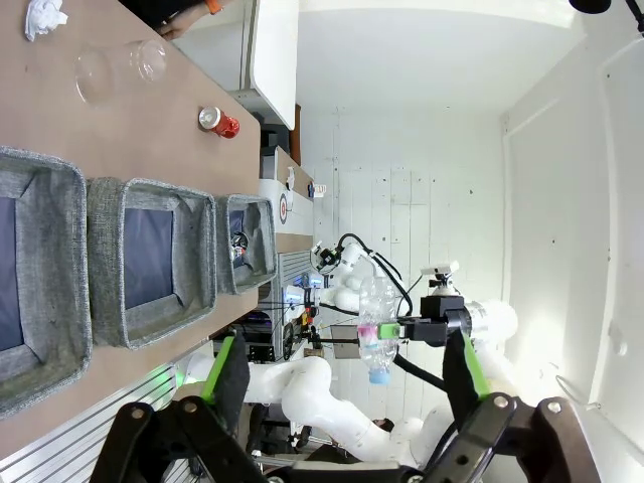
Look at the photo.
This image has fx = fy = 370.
Which is nearer to the camera, would you say: the surface at [400, 330] or the surface at [240, 260]? Tell me briefly. Answer: Pretty sure it's the surface at [400, 330].
What's the distance from my viewpoint to the surface at [363, 24], in mm? Tell me briefly. Answer: Approximately 2051 mm.
Not the pixel distance, the real one: how far is the surface at [363, 24] from the surface at [400, 330], in mm? Tell me briefly. Answer: roughly 2176 mm
Can you measure the surface at [400, 333] to the surface at [240, 260], in mm? Tell me briefly. Answer: ~576 mm
Which of the surface at [461, 142] or the surface at [400, 333] is the shorter distance from the camera? Tell me briefly. Answer: The surface at [400, 333].
Please estimate how far the surface at [168, 237] lies from the surface at [461, 142]. Answer in mm. Tell me briefly. Answer: Straight line: 3529 mm.
Depth difference? the surface at [359, 156] vs. the surface at [168, 237]. Answer in mm. Tell me briefly. Answer: The gap is 3026 mm.
